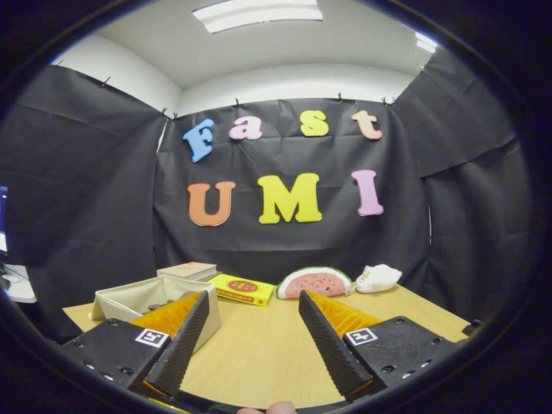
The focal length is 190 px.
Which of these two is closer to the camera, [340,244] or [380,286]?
[380,286]

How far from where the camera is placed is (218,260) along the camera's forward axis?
40.77 inches

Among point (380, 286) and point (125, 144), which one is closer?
point (380, 286)

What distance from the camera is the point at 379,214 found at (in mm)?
979

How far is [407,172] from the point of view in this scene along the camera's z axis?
37.75 inches

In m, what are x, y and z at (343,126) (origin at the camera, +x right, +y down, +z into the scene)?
(0.477, -0.633, 1.100)

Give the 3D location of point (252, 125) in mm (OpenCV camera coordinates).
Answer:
(-151, -655, 1176)

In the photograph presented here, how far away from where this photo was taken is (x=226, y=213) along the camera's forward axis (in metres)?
1.093

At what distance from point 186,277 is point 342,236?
32.29 inches

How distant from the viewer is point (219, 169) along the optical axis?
1.159m

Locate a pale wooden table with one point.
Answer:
(259, 351)

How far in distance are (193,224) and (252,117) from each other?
3.130 feet

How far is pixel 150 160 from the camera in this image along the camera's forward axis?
1130 mm

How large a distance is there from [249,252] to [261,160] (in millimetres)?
638

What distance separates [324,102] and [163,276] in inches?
59.75

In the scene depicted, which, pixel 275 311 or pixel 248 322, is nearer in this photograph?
pixel 248 322

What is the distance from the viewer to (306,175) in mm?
1078

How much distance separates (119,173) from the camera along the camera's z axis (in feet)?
2.854
